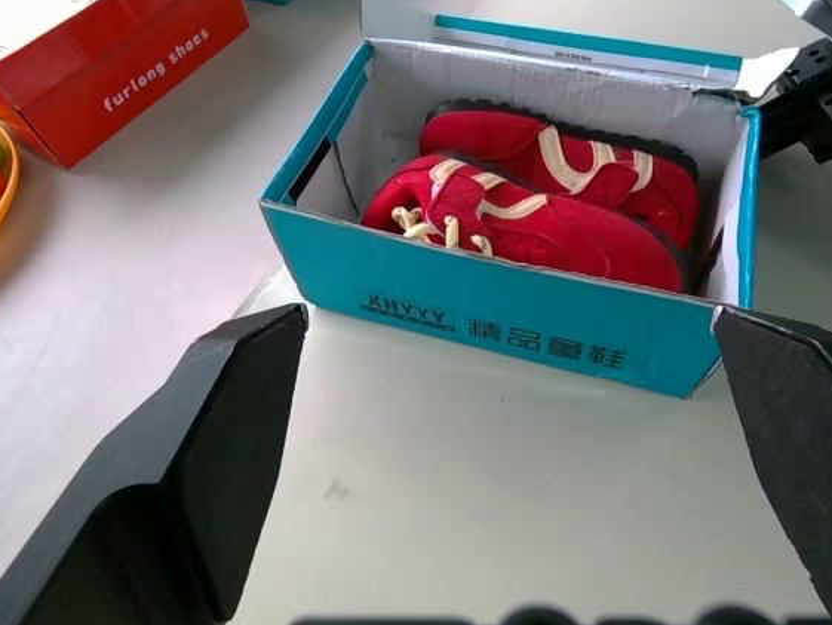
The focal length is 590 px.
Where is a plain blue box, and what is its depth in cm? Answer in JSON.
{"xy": [635, 336], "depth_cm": 26.8}
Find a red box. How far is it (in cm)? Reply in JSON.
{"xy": [104, 43], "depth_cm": 39.8}
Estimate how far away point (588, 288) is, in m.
0.248
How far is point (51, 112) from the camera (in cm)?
38.9
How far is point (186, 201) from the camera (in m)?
0.399
